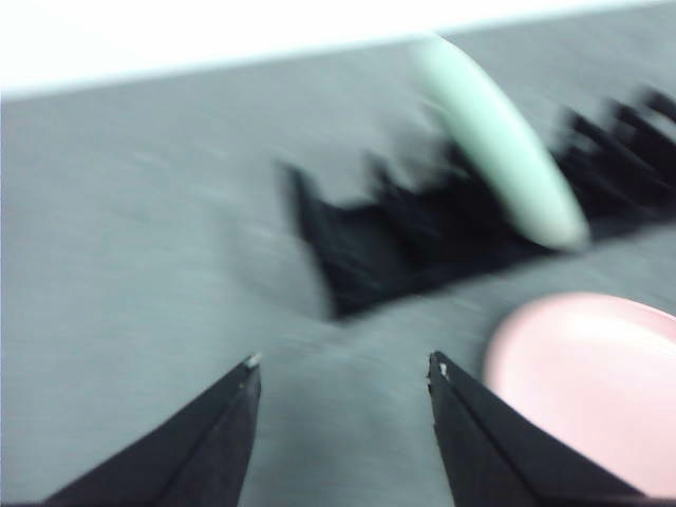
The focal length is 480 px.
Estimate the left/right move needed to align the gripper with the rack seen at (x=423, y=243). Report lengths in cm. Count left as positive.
-6
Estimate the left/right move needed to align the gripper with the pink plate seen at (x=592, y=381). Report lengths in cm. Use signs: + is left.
-18
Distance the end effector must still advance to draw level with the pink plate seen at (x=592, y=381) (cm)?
20
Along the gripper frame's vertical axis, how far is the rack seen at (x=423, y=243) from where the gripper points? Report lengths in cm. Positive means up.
-6
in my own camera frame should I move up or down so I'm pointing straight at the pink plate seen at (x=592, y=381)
down
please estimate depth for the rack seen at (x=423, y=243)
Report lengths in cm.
40
